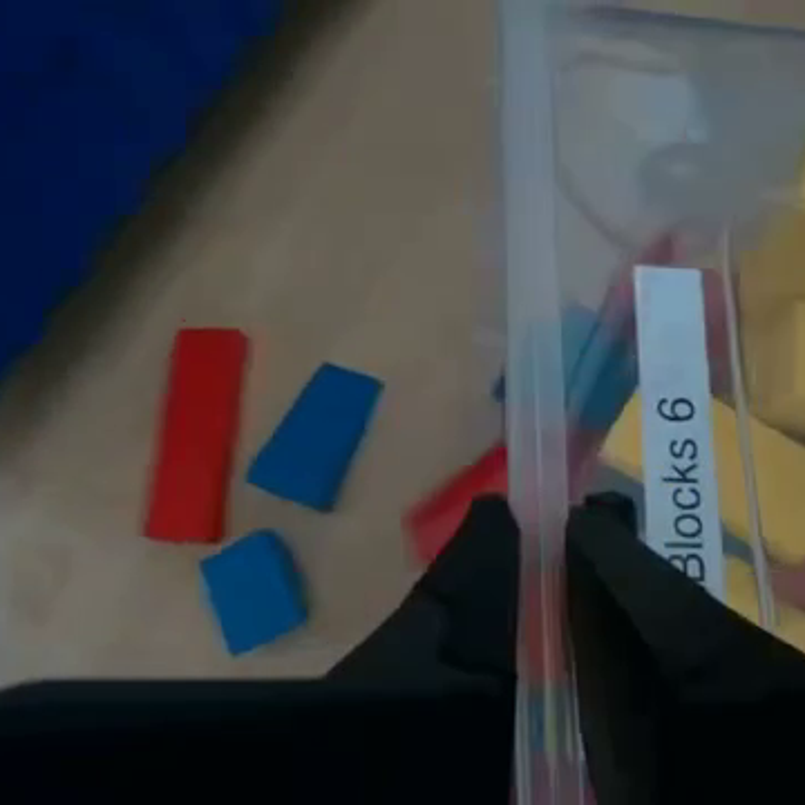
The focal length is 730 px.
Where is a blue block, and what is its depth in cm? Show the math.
Position in the image: (305, 457)
Endpoints: (287, 497), (342, 367)
Size in pixels = sqrt((342 - 287)^2 + (497 - 367)^2) = 141 px
Physical size: about 5.7 cm
Distance from the camera = focal length * physical size / size in pixels = 730 * 5.7 / 141 = 29.5 cm
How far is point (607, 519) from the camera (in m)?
0.100
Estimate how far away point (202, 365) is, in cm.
30.0
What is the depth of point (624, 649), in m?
0.071
